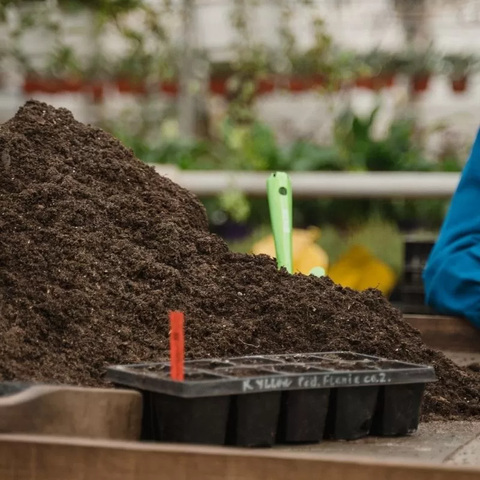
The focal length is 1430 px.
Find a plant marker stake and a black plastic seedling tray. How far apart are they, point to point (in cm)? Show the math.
Plant marker stake: pixel (177, 345), depth ~ 131.3 cm
Black plastic seedling tray: pixel (277, 397), depth ~ 134.6 cm
Difference across the image ~ 10.6 cm
Depth difference = 134.6 - 131.3 = 3.3 cm
Straight-line distance = sqrt(difference across the image**2 + depth difference**2) = sqrt(10.6**2 + 3.3**2) = 11.1 cm
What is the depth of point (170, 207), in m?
1.55
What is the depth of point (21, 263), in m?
1.44
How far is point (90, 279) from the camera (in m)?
1.45
